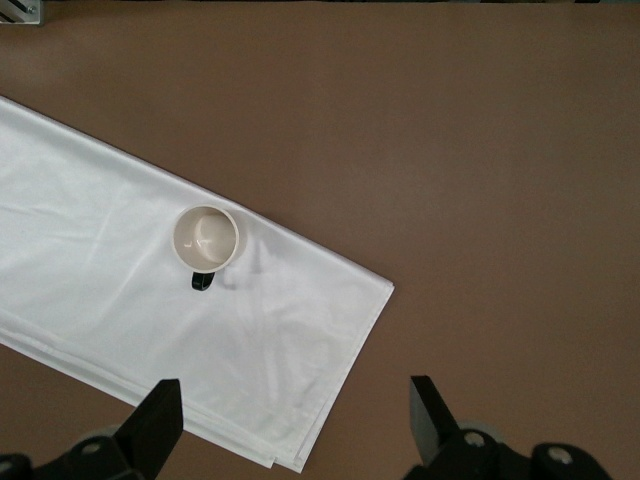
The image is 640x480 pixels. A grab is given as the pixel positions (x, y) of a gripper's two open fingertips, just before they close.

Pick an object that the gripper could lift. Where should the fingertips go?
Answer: [[165, 253], [198, 233]]

